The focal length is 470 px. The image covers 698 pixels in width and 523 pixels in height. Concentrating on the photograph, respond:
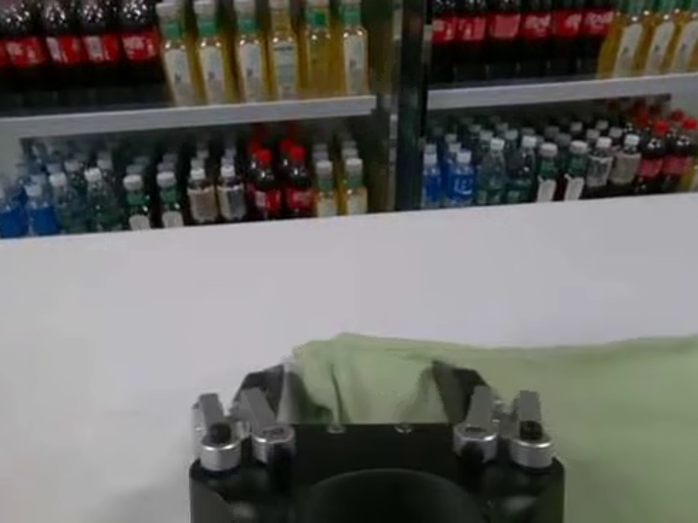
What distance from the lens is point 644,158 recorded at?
120.8cm

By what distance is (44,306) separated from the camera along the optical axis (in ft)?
0.935

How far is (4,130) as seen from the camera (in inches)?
36.05

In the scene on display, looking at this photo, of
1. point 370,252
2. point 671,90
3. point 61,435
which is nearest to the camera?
point 61,435

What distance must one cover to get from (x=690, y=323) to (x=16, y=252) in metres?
0.450

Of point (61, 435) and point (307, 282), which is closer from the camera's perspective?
point (61, 435)

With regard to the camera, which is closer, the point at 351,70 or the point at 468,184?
the point at 351,70

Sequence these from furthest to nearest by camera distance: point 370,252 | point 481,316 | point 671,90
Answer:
point 671,90, point 370,252, point 481,316

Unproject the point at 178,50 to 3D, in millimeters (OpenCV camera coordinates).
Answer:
(-343, -423, 931)

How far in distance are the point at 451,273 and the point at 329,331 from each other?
99 millimetres

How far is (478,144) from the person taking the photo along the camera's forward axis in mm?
1186

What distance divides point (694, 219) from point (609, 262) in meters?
0.112

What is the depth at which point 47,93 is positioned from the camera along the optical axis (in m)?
0.934

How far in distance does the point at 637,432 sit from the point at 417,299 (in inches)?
5.10

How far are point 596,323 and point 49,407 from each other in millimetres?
294

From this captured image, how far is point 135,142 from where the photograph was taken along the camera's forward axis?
1213 mm

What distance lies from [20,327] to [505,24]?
42.28 inches

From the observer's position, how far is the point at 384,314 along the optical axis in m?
0.279

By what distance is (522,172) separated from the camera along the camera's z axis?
1.176 metres

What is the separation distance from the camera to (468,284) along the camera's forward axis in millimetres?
305

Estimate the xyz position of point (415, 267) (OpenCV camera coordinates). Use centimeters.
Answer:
(4.5, 0.5, 32.1)

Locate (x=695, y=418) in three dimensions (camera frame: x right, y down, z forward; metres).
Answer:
(0.158, 0.072, 0.217)

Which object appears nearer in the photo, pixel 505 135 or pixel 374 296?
pixel 374 296
